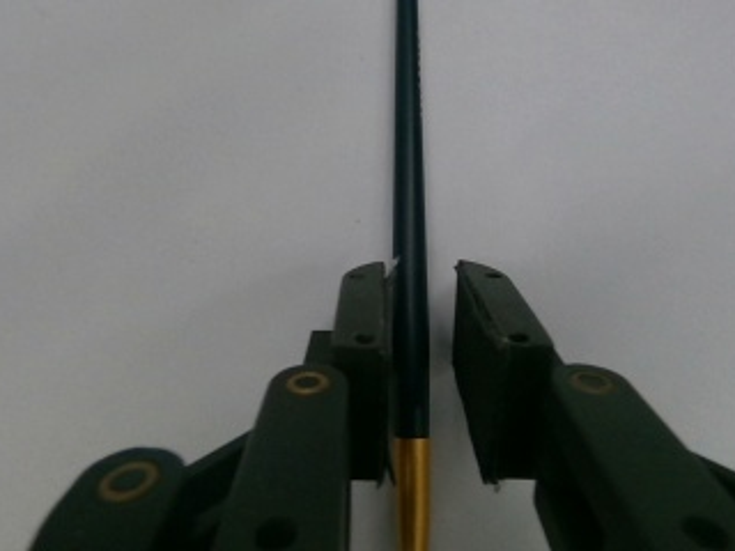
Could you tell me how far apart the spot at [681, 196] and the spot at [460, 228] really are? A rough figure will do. 5 centimetres
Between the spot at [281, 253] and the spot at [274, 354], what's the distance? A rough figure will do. 2 centimetres
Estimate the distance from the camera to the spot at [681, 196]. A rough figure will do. 12 centimetres
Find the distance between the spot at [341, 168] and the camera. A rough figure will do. 12 centimetres
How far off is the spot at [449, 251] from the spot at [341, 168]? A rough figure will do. 3 centimetres
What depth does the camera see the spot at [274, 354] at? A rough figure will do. 11 centimetres
